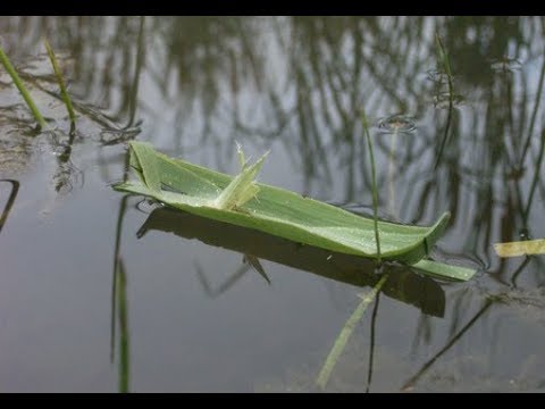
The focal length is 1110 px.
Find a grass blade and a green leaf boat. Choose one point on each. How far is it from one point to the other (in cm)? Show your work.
Grass blade: at (374, 186), depth: about 54.3 cm
Green leaf boat: at (281, 213), depth: about 61.5 cm
Difference in the image plane: about 4.7 cm
Depth difference = 61.5 - 54.3 = 7.2 cm
Total distance = sqrt(difference in the image plane^2 + depth difference^2) = sqrt(4.7^2 + 7.2^2) = 8.6 cm
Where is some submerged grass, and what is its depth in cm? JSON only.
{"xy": [346, 333], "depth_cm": 54.1}
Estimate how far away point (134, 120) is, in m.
0.749
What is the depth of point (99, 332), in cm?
55.0
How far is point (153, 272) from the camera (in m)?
0.587
